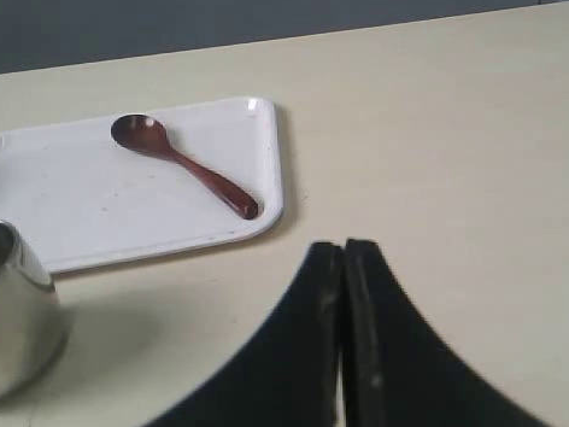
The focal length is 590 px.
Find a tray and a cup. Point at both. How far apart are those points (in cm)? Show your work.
Tray: pixel (59, 198), depth ≈ 45.1 cm
Cup: pixel (1, 305), depth ≈ 28.5 cm
Difference in the image plane ≈ 6.1 cm
Depth difference = 45.1 − 28.5 = 16.6 cm
Straight-line distance = √(difference in the image plane² + depth difference²) = √(6.1² + 16.6²) = 17.7 cm
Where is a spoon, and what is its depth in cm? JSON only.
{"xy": [185, 167], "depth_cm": 46.7}
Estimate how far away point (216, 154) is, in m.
0.48
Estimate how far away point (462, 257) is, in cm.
36.6
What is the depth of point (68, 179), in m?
0.47
